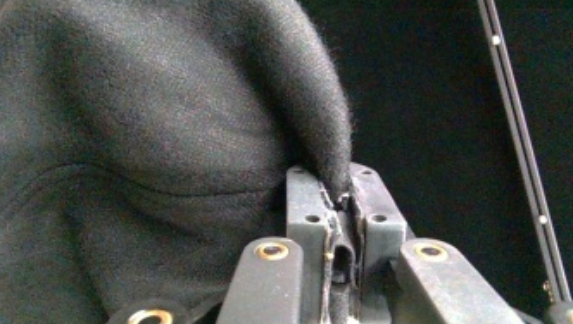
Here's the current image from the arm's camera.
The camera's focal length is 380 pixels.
Depth-wise, pixel column 361, row 37 or pixel column 107, row 45: which comes first? pixel column 107, row 45
What is the Euclidean distance between pixel column 95, row 4 and pixel column 197, row 102? ~3.7 centimeters
Depth of pixel column 95, row 4 from the viewer? ~10.2 centimeters
